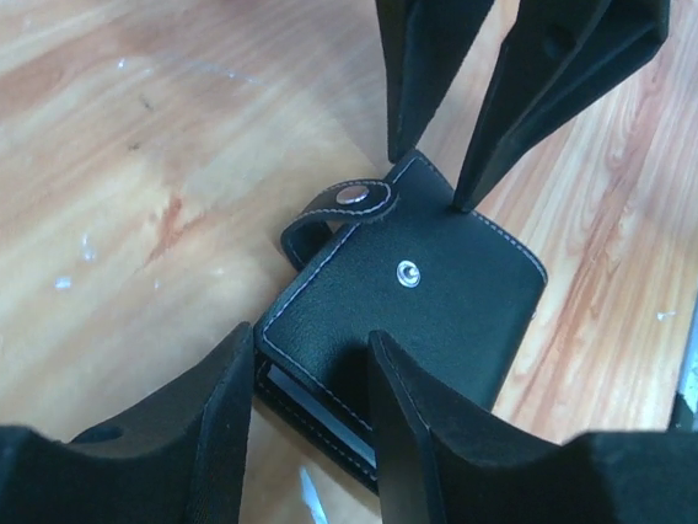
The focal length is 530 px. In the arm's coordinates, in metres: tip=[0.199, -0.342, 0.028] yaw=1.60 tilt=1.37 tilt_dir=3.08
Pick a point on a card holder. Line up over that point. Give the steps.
Card holder: pixel (417, 271)
Spot straight below the gripper: (317, 339)
Gap right in the picture ≈ 0.034 m
Gap up in the picture ≈ 0.028 m
Picture right, in the arm's axes = (cos(yaw), sin(yaw)) = (cos(1.60), sin(1.60)) = (-0.029, 1.000)
Picture up, in the arm's axes = (-sin(yaw), cos(yaw)) = (-1.000, -0.029)
Move = gap right * picture right + gap up * picture up = 0.034 * (-0.029, 1.000) + 0.028 * (-1.000, -0.029) = (-0.029, 0.033) m
Goal = tip + move = (0.199, -0.342) + (-0.029, 0.033) = (0.170, -0.309) m
Distance to move = sqrt((-0.029)^2 + 0.033^2) = 0.044 m
Lined up to begin with (within 0.02 m)? 0.044 >= 0.02, so no
